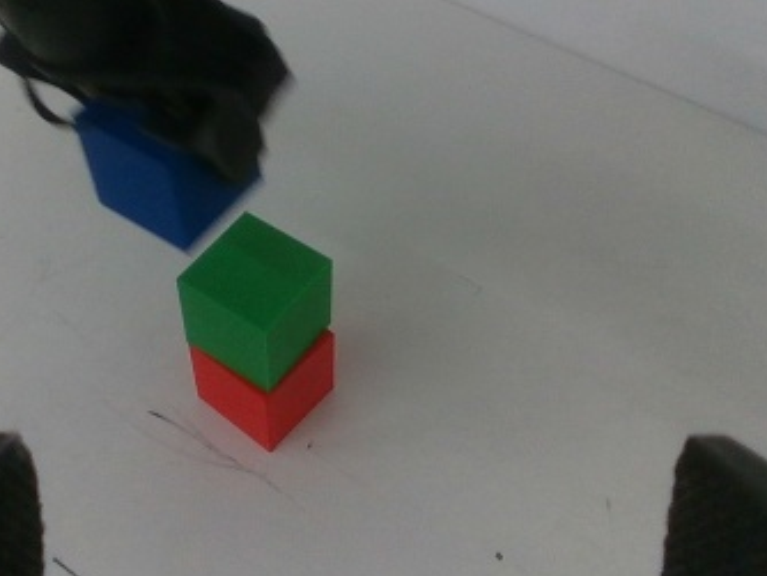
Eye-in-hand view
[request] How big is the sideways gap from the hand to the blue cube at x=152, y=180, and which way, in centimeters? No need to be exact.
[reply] 6 centimeters left
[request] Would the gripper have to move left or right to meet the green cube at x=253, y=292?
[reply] left
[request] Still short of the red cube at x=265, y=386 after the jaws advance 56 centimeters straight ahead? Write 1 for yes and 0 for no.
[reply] 0
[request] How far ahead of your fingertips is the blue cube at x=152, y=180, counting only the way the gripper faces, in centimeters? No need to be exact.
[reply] 25 centimeters
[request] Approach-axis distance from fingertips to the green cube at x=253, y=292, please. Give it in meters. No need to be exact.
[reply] 0.31 meters
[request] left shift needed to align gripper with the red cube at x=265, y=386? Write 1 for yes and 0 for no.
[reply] 1
